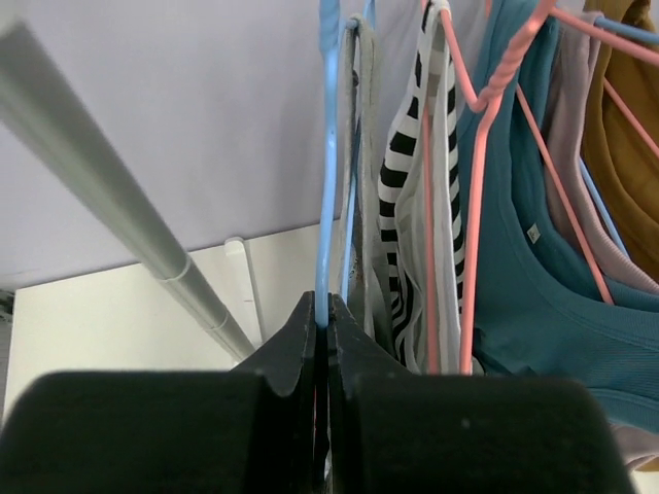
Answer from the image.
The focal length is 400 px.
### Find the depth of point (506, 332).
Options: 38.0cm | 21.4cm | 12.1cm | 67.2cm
38.0cm

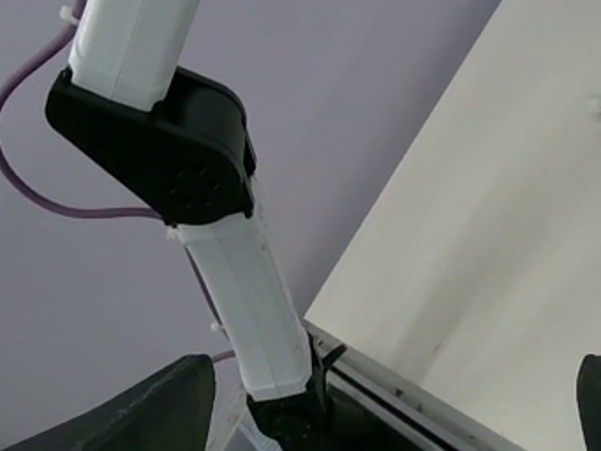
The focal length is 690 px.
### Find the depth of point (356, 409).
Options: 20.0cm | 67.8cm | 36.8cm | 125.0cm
67.8cm

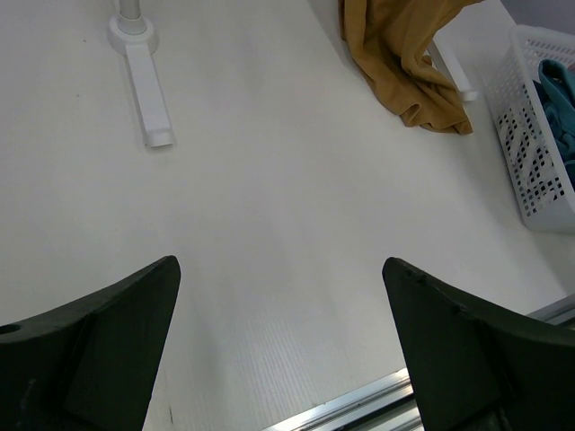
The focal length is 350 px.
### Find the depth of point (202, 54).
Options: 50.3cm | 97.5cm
50.3cm

